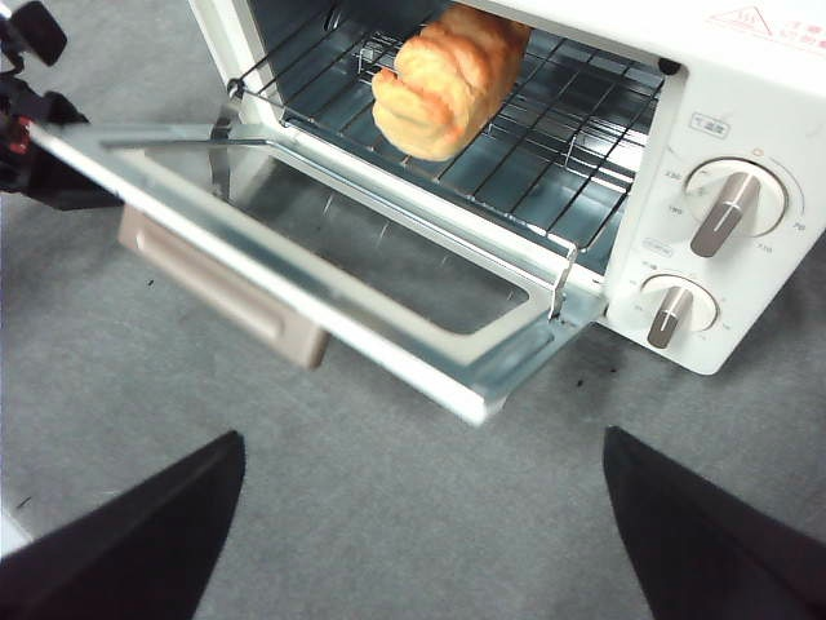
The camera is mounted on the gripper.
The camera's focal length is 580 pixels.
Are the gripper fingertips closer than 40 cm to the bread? Yes
